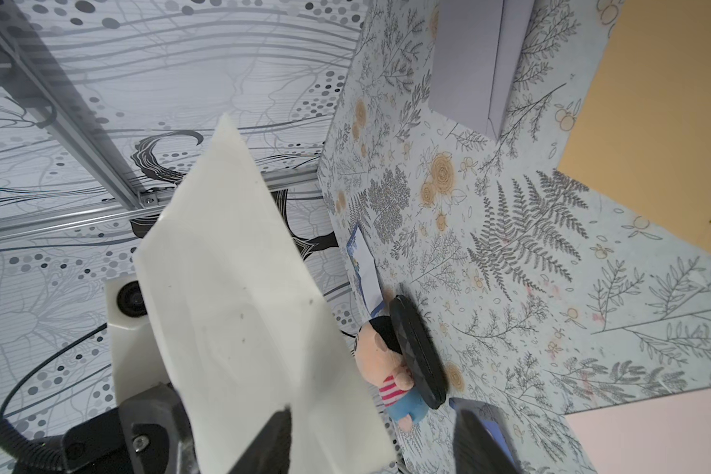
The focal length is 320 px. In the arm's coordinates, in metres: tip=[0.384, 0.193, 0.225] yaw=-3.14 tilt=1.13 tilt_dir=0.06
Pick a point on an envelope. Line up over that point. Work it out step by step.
Envelope: at (236, 296)
Where the gripper would land: (374, 428)
Error right in the picture ≈ -0.059 m
Error up in the picture ≈ 0.014 m
Picture right, in the arm's axes = (cos(yaw), sin(yaw)) = (cos(-3.14), sin(-3.14)) = (-1.000, -0.002)
Picture up, in the arm's axes = (-sin(yaw), cos(yaw)) = (0.002, -1.000)
Move = error right · picture right + error up · picture up = -0.059 · (-1.000, -0.002) + 0.014 · (0.002, -1.000) = (0.059, -0.014) m
Target = tip + move = (0.384, 0.193) + (0.059, -0.014) = (0.443, 0.179) m
Length of the move = √(0.059² + (-0.014)²) = 0.061 m
Lined up before the move (within 0.02 m)? 0.061 ≥ 0.02, so no
